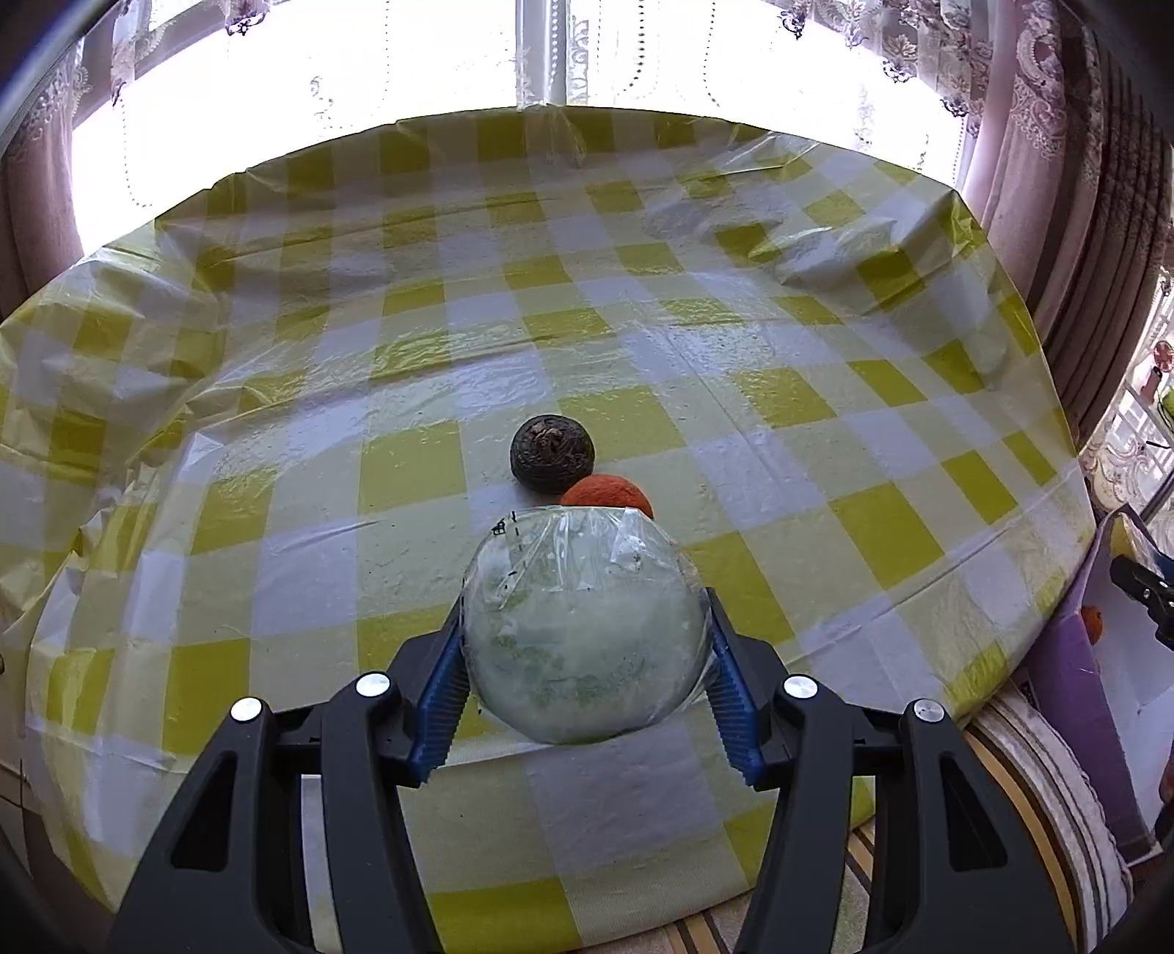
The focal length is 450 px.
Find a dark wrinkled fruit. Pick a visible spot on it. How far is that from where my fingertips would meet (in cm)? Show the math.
Where the fingertips would meet: pixel (588, 606), depth ≈ 13.1 cm
Dark wrinkled fruit: pixel (552, 452), depth ≈ 19.8 cm
Forward = object depth − fingertip depth = 19.8 − 13.1 = 6.7 cm
Right of the fingertips ≈ -1.6 cm
Down from the fingertips ≈ -5.0 cm
Total distance = √(forward² + right² + down²) = √(6.7² + (-1.6)² + (-5.0)²) = 8.5 cm
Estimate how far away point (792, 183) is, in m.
0.41
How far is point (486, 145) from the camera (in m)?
0.40
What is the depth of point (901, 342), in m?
0.34
